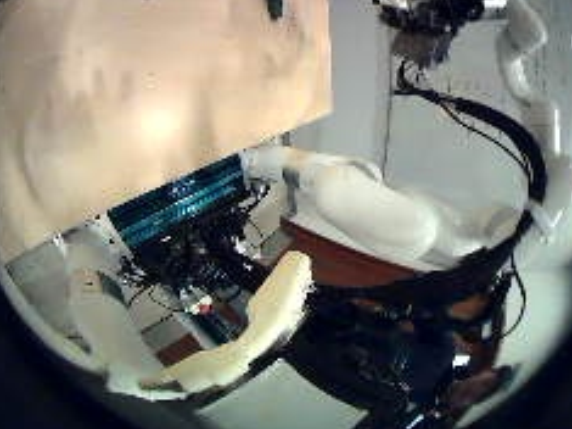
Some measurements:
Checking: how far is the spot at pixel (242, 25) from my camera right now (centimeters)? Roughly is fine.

23 centimeters

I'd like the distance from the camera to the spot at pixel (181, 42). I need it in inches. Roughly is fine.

7 inches

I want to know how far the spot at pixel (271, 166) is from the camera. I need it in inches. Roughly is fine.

16 inches

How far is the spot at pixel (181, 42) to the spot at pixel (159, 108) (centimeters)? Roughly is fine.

12 centimeters

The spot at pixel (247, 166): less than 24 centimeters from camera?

no

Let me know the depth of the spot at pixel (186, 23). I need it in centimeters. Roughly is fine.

17 centimeters

